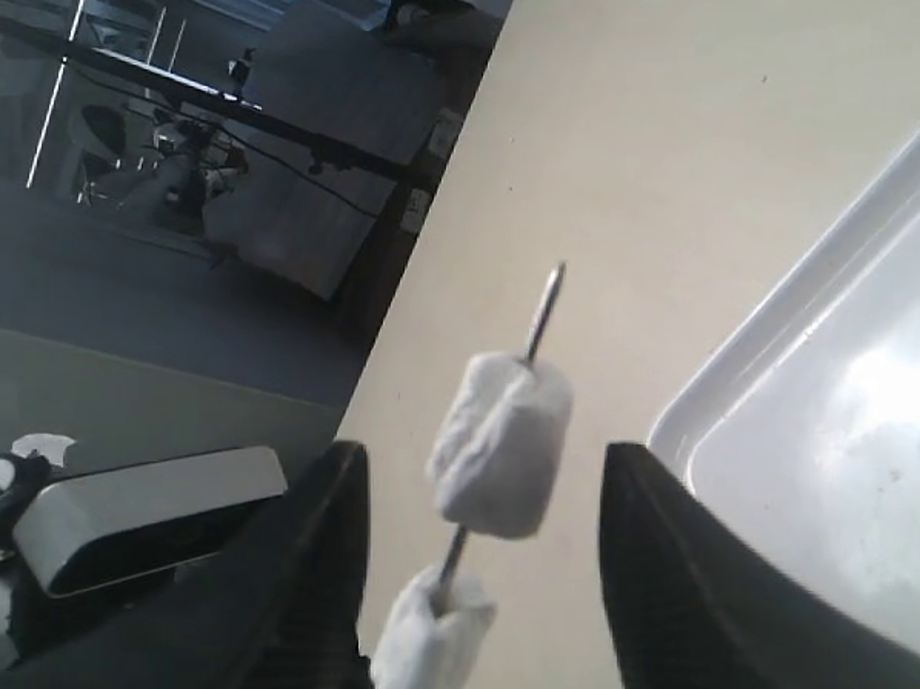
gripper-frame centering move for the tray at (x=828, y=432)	right: 11 centimeters / down: 5 centimeters
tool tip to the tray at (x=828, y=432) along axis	10 centimeters
